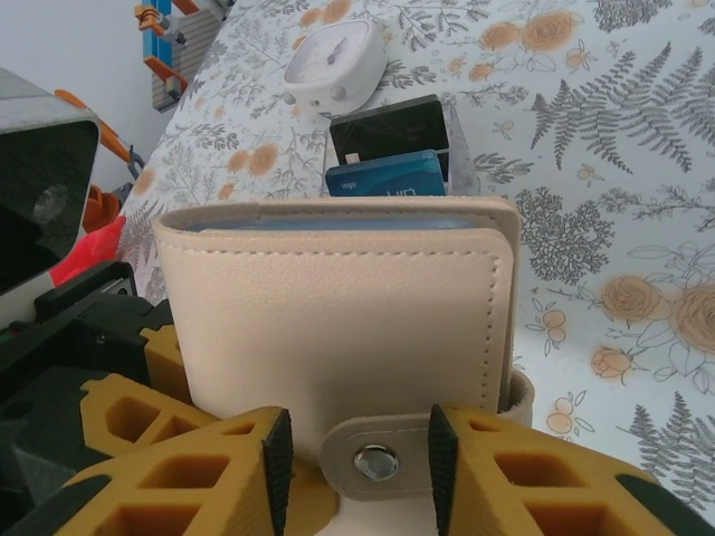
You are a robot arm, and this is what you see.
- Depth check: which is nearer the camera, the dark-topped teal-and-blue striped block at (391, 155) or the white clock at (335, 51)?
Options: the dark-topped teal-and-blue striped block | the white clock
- the dark-topped teal-and-blue striped block
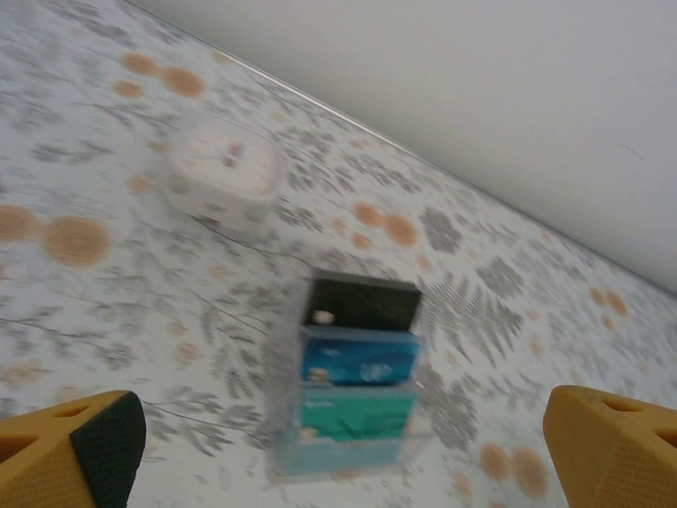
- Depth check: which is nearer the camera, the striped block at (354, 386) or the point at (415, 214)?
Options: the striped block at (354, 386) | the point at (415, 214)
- the striped block at (354, 386)
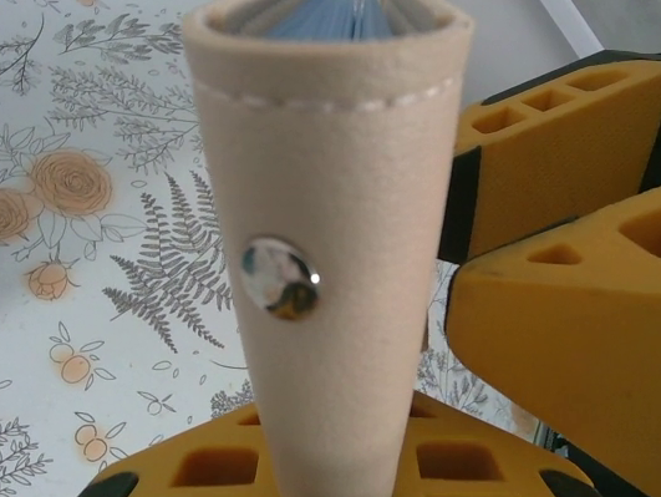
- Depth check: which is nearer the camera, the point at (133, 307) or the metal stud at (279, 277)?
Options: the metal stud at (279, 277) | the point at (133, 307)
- the metal stud at (279, 277)
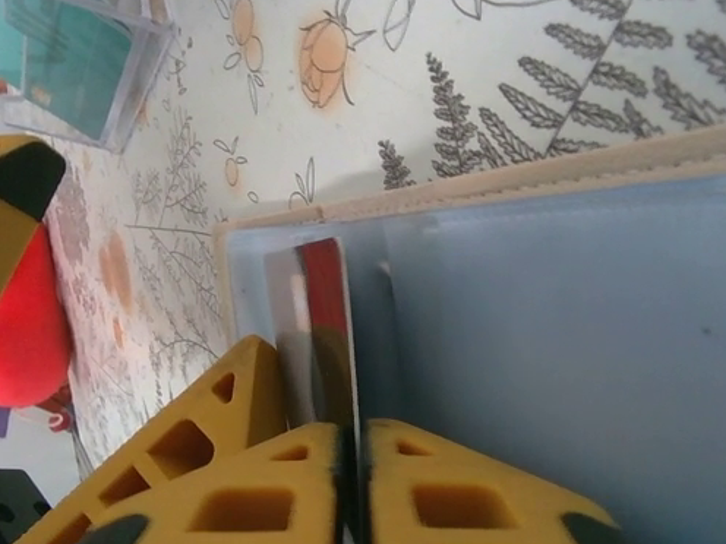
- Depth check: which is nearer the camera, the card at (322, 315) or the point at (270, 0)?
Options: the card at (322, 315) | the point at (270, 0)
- the card at (322, 315)
